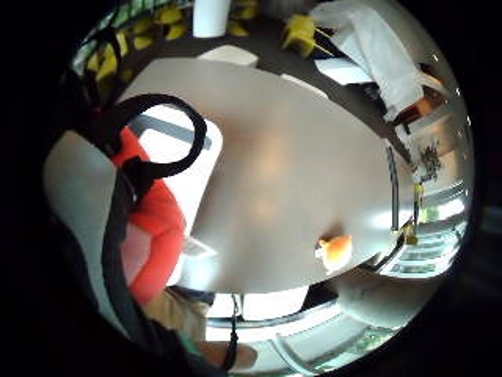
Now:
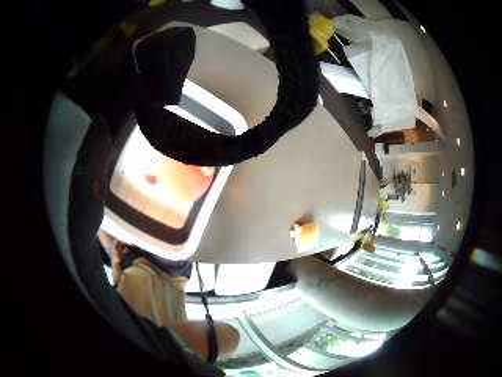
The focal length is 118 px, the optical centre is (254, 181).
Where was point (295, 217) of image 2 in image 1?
[321, 232]
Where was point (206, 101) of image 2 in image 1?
[180, 119]
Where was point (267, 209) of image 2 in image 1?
[276, 227]
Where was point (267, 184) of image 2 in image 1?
[270, 195]
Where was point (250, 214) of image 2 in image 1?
[253, 235]
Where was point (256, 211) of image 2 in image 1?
[261, 230]
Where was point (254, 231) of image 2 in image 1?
[263, 255]
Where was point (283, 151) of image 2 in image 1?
[284, 152]
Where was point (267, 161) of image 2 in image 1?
[265, 167]
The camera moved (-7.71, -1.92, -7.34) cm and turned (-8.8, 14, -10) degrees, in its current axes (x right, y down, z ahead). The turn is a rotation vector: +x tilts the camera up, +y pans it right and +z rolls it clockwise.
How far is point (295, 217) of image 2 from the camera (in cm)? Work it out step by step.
Match in image 1: (321, 232)
Lens distortion: too large to triangulate
Depth by eye ≈ 44.0 cm
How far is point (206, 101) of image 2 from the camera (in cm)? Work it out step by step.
Match in image 1: (180, 119)
Lens distortion: too large to triangulate
Depth by eye ≈ 22.7 cm
